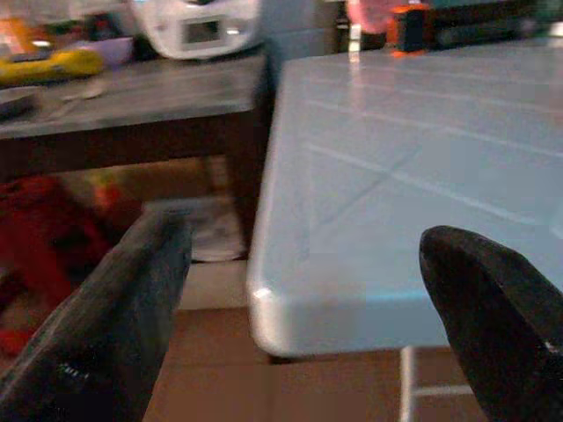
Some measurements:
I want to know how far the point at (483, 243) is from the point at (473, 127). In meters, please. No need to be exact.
Roughly 0.31m.
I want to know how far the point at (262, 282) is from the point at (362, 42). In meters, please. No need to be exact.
Roughly 0.74m.
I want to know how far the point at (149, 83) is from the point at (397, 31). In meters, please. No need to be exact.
Roughly 0.50m.
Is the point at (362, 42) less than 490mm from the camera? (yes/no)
No.
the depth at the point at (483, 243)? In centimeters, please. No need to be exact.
Roughly 8cm.
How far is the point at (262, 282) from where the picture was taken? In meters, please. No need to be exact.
Roughly 0.19m.
